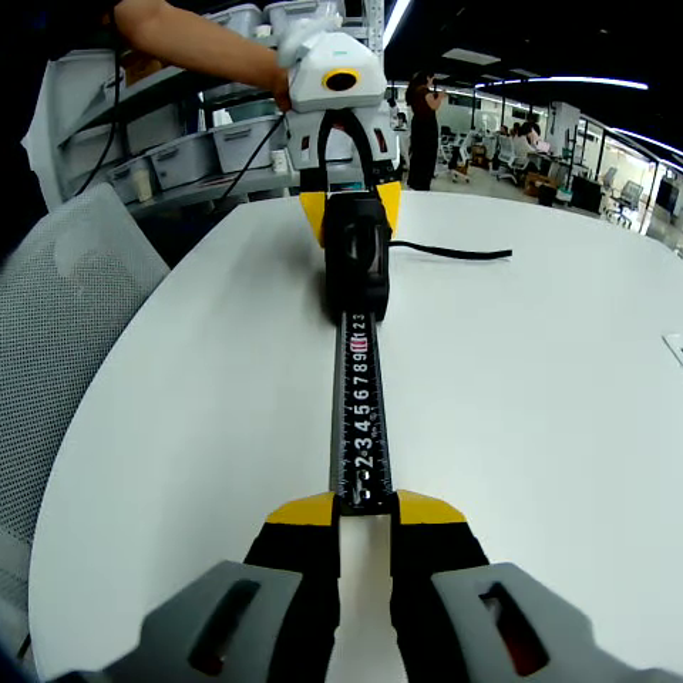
how far away is the dark numbered blade from the camera in this shot
(in inches) 5.8 inches, roughly.
For a 0.6 inches opening, is the dark numbered blade narrow enough? Reply YES or NO. NO.
